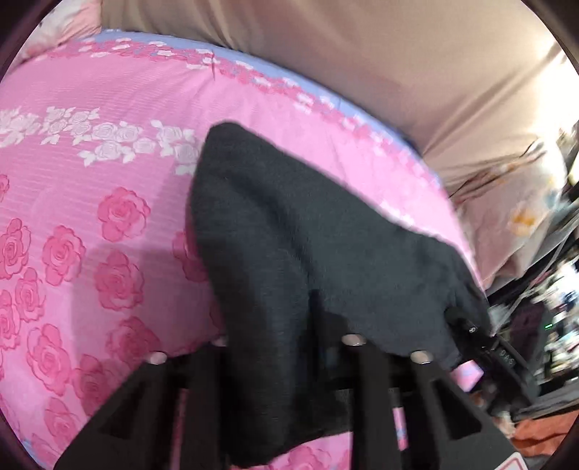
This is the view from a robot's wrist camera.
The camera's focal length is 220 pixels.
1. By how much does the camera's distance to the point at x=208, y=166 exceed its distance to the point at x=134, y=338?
Approx. 5.6cm.
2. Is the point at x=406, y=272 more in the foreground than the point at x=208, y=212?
No.
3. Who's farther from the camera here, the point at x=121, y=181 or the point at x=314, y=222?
The point at x=314, y=222.
